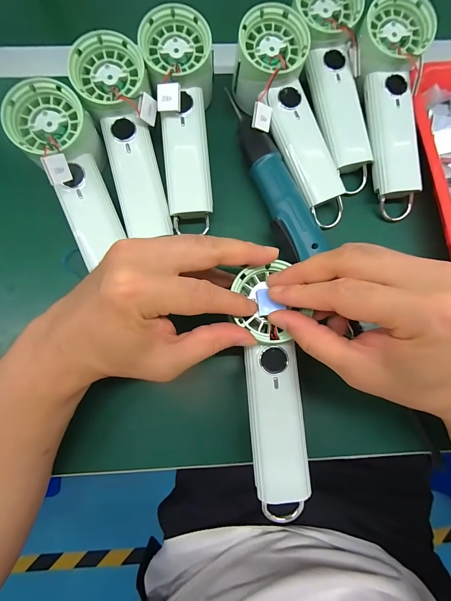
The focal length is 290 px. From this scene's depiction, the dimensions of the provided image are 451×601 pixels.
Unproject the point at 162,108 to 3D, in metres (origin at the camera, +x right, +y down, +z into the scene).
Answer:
(-0.055, -0.169, 0.252)

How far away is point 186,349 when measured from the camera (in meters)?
0.18

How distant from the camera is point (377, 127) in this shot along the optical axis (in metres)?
0.27

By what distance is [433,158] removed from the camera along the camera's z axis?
272 mm

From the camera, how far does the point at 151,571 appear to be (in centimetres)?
38.1

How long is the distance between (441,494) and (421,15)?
0.46 m

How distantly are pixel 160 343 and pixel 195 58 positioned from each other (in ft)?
0.84

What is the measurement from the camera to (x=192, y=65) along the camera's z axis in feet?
0.84

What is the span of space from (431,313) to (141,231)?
0.717 feet

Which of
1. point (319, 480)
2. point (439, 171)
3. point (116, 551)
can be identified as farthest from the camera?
point (116, 551)

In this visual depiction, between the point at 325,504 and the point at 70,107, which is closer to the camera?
the point at 70,107

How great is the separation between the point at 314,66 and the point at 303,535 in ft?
1.65

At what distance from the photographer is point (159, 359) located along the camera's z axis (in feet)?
0.58

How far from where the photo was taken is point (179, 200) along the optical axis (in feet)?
0.85

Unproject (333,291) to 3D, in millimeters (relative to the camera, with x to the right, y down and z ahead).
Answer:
(64, -5, 170)

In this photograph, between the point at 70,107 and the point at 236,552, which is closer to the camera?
the point at 70,107

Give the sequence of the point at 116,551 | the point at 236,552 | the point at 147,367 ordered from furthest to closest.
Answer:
the point at 116,551 > the point at 236,552 > the point at 147,367

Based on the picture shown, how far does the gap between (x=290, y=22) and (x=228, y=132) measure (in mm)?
101

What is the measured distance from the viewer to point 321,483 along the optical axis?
36.8 centimetres

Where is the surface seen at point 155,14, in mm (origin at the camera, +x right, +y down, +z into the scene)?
(-60, -246, 246)

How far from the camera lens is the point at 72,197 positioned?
0.804ft

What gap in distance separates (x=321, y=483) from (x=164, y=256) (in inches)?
14.36
